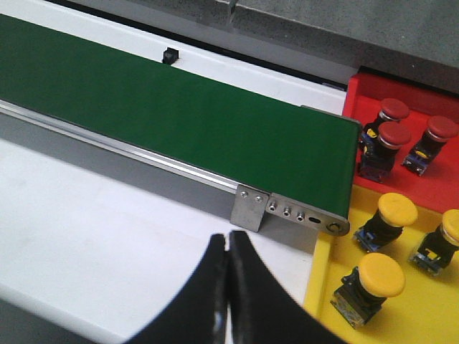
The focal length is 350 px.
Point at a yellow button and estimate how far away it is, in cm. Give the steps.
Position in the image: (381, 275)
Edges: (359, 275), (404, 275)
Apparent size = 404 − 359 = 45 px
Real size ≈ 3.6 cm
Distance = focal length × real size / apparent size = 350 × 3.6 / 45 = 28.0 cm
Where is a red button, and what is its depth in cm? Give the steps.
Position in the image: (394, 107)
Edges: (381, 108), (409, 108)
Apparent size = 409 − 381 = 28 px
Real size ≈ 3.4 cm
Distance = focal length × real size / apparent size = 350 × 3.4 / 28 = 42.5 cm
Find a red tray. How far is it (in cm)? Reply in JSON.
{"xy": [434, 191], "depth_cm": 46.2}
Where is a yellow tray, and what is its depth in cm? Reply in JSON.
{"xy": [423, 315], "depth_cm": 34.8}
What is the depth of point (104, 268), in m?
0.35
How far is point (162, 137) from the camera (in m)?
0.38
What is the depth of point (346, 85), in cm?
60.2
